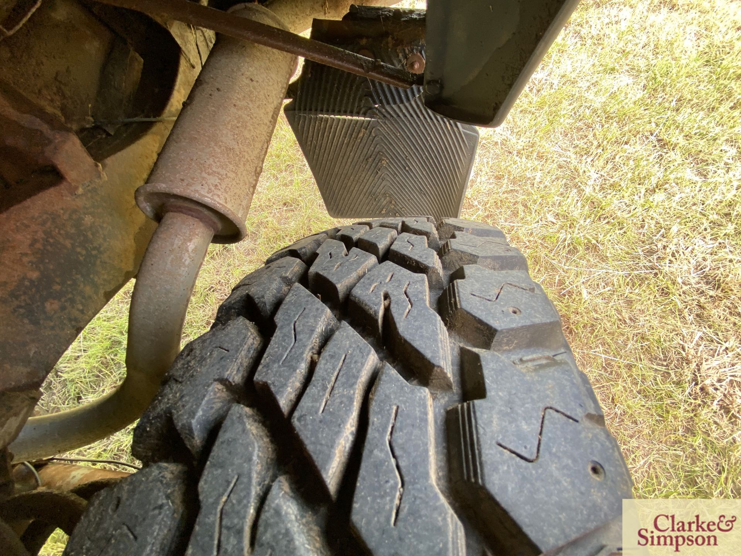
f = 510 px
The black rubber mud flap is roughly 29.0 centimeters across.
